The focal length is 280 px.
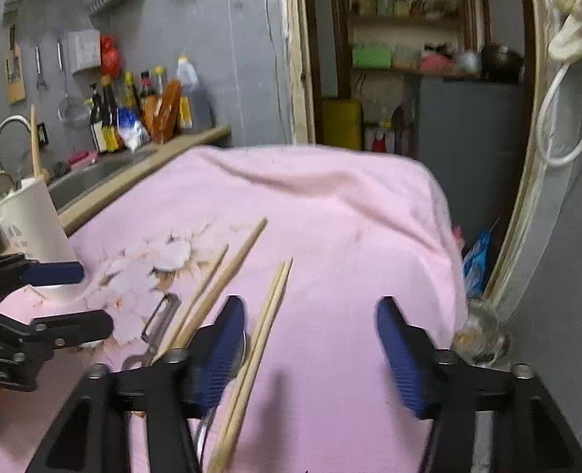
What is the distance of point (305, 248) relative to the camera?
0.885 ft

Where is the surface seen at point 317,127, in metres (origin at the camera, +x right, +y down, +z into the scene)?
(0.081, -0.341, 0.834)

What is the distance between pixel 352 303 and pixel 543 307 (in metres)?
0.870

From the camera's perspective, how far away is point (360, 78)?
171.9cm

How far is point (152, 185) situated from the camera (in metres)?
0.453

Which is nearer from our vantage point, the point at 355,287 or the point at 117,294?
the point at 355,287

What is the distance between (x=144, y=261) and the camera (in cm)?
27.8

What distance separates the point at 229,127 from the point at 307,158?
1.740 ft

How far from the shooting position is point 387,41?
1521 mm

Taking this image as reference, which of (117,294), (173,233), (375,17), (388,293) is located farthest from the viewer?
(375,17)

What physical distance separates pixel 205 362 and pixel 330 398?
96mm

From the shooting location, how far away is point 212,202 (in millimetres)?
369

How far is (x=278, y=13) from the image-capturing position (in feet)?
1.938

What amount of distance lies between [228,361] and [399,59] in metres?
2.013

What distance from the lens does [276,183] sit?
374 mm

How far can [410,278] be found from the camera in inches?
8.45

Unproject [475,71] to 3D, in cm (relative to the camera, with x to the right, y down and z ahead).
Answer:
(79.4, -71.6, 87.5)

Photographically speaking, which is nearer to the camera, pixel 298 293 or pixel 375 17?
pixel 298 293

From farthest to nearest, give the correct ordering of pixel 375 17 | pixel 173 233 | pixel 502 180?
pixel 375 17 > pixel 502 180 > pixel 173 233

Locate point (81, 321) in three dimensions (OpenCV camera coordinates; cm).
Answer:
(-12.1, 5.0, 12.4)

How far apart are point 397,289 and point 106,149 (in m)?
0.983

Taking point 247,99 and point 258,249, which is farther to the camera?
point 247,99

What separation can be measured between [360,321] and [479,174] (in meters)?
1.124
